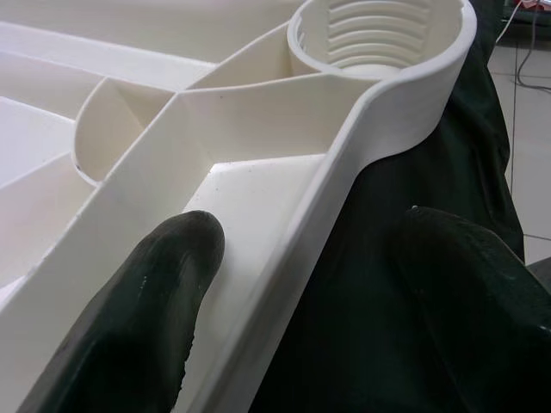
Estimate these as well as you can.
The distance from the camera to the point at (157, 67) exceeds that to the point at (213, 237) by 8.6 centimetres.
The distance from the camera to the point at (348, 33) exceeds that to the point at (399, 126) by 2.7 centimetres.
In camera coordinates, the point at (273, 224) has a depth of 11.2 centimetres.
The vector from the point at (273, 224) to the point at (399, 126) has a length of 5.0 centimetres.
The range from the camera to the point at (296, 16) is 12.5 centimetres.
The photo places the point at (380, 199) at a depth of 12.3 centimetres.
The point at (296, 16) lies at a distance from the point at (380, 199) of about 7.1 centimetres.
